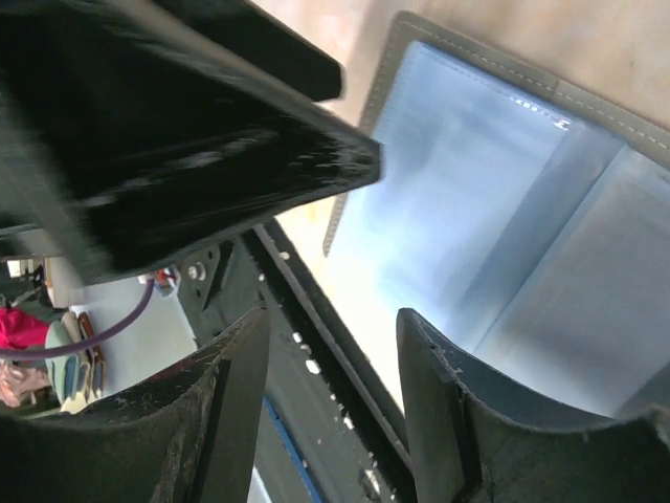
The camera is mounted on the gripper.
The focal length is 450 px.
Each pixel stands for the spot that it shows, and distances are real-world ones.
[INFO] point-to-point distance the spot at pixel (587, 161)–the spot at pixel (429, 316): 80 millimetres
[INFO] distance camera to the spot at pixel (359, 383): 224 millimetres
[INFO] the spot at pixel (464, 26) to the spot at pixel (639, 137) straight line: 66 millimetres
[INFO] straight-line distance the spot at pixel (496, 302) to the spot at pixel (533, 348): 19 millimetres
